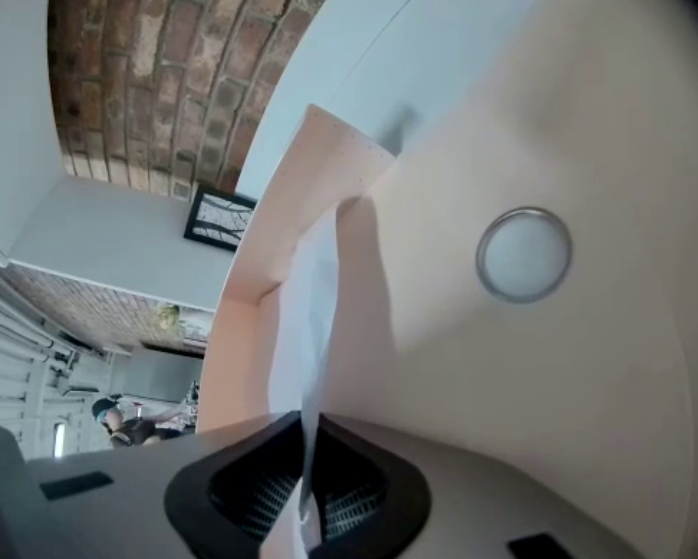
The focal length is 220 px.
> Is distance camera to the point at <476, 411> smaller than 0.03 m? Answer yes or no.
no
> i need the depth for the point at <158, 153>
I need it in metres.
0.344 m, roughly.
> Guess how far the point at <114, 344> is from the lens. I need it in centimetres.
That's 157.8 cm.
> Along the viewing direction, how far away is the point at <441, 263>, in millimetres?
It's about 85 mm away.
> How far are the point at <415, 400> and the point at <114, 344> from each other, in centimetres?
Looks like 321.2 cm.
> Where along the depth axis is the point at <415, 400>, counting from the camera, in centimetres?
7.4 cm.
